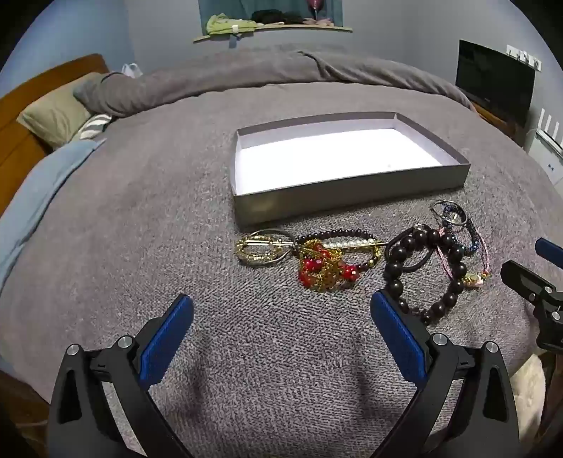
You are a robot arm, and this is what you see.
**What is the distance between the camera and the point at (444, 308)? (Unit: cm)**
~13cm

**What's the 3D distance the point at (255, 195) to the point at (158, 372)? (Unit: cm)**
~15cm

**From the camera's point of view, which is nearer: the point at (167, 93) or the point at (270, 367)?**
the point at (270, 367)

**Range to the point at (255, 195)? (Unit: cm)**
~18cm

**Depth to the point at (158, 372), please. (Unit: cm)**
~6cm

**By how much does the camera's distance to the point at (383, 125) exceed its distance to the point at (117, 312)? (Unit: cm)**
~20cm

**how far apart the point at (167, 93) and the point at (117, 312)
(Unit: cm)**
~87cm

